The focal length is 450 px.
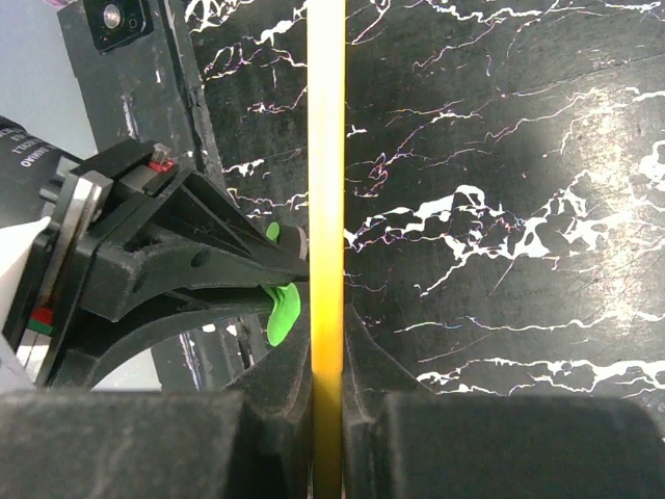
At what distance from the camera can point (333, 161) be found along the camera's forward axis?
79 mm

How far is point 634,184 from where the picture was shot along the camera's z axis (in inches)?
10.82

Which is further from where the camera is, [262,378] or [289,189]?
[289,189]

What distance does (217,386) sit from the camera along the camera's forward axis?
46.2 centimetres

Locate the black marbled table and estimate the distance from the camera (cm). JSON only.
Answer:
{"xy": [569, 209], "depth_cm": 29.3}

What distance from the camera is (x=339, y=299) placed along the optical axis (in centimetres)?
8.5

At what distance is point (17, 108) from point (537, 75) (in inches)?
20.98

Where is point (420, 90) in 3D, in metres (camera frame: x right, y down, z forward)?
(0.062, -0.111, 0.317)

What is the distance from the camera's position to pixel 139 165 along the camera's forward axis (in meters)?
0.186

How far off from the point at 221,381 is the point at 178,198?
1.028 ft

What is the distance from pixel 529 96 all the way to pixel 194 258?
0.783 ft

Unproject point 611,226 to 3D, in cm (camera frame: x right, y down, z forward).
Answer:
(17.8, -1.5, 28.5)

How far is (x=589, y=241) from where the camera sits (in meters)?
0.292

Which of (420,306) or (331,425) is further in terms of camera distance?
(420,306)

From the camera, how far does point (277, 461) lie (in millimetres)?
51

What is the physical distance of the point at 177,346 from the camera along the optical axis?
47.0cm

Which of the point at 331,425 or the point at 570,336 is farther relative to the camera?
the point at 570,336

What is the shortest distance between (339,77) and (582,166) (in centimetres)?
26.3
